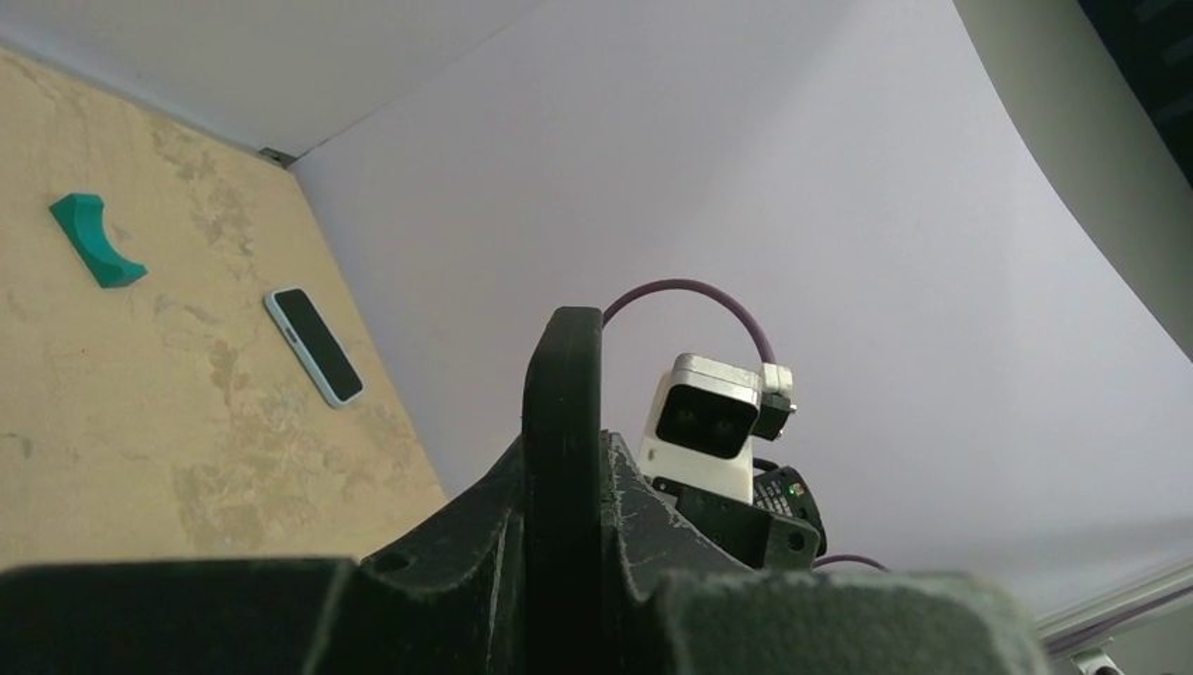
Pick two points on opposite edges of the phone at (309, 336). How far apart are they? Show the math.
Actual size ≈ 15.2 cm
Edge pixels: (279, 290), (351, 400)
Apparent size = √((351 - 279)² + (400 - 290)²) = 131 px
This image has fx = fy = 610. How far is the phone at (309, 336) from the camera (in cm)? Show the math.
Distance = focal length × actual size / apparent size = 610 × 15.2 / 131 = 70.8 cm
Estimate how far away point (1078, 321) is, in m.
0.749
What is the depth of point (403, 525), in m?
0.711
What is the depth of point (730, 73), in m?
0.821
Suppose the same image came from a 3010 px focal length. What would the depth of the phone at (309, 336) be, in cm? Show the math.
Distance = focal length × actual size / apparent size = 3010 × 15.2 / 131 = 349.3 cm
